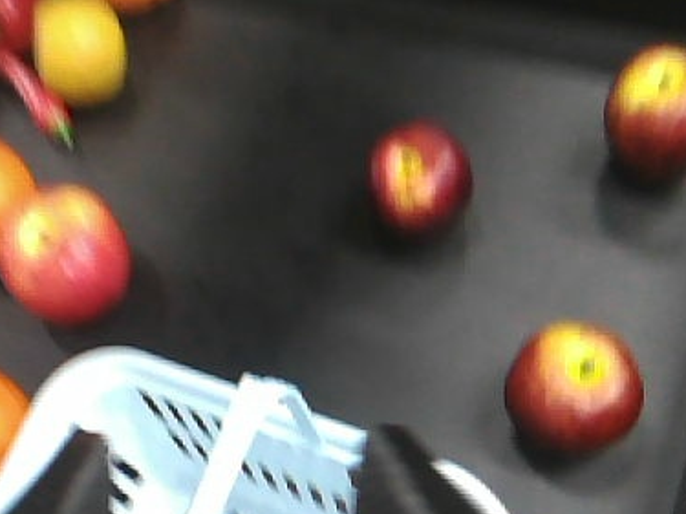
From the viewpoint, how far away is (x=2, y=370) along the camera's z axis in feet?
2.211

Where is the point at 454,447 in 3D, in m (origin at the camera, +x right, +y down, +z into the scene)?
(0.072, 0.125, 0.606)

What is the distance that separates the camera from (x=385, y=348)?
642 millimetres

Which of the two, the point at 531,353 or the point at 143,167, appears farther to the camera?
the point at 143,167

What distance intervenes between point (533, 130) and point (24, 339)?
0.423 metres

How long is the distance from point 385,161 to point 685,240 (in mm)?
212

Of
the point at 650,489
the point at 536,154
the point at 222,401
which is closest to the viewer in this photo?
the point at 222,401

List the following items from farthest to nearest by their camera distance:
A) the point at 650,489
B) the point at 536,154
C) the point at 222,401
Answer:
the point at 536,154
the point at 650,489
the point at 222,401

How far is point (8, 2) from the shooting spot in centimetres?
76.8

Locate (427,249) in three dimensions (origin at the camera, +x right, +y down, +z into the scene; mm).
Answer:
(61, -5, 673)

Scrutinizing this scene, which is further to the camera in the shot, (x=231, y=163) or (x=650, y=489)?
(x=231, y=163)

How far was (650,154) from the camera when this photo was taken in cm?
63.1

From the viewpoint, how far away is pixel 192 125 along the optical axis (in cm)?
75.6

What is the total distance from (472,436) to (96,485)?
0.531 m

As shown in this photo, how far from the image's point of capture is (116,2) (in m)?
0.793

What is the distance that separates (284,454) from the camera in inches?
19.99

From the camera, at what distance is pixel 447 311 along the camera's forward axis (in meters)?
0.649

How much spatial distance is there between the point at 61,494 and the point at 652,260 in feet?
1.986

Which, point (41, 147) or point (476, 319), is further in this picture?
point (41, 147)

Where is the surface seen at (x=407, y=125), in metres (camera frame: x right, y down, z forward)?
(0.050, -0.104, 0.724)

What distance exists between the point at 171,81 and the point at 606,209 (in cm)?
37.2

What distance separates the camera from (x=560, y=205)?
2.215ft

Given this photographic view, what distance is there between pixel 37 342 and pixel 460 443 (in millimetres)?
326
